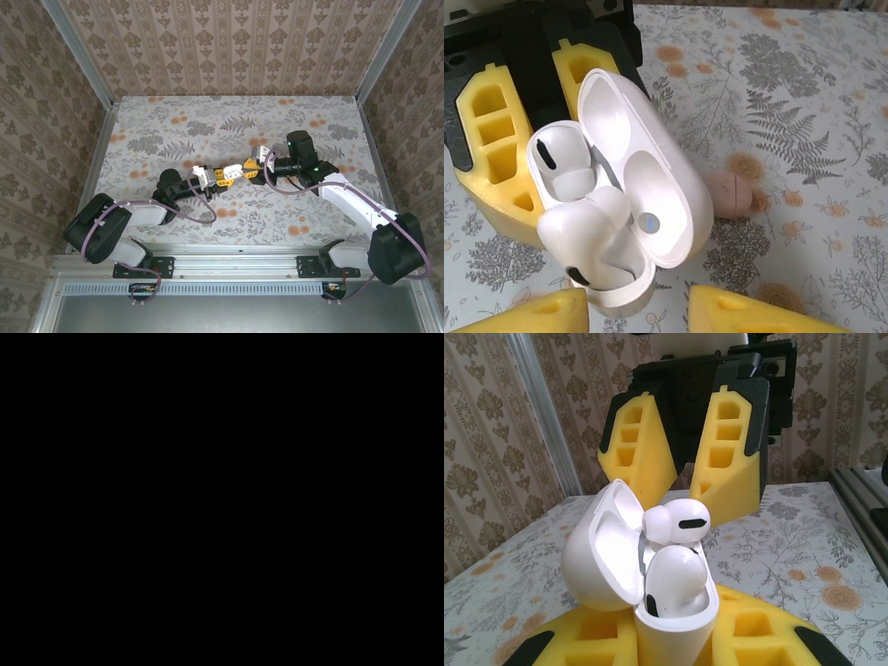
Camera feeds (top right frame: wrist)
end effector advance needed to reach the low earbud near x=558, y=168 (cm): 2.4
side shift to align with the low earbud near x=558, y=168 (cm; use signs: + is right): -2.2
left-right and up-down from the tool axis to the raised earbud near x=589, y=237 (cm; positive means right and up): (-1.2, 1.8)
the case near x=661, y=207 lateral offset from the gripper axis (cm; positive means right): 0.5
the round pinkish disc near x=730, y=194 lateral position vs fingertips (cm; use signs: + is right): 8.8
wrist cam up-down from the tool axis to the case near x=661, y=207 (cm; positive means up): 2.2
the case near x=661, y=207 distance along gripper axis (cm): 0.9
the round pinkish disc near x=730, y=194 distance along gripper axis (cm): 23.6
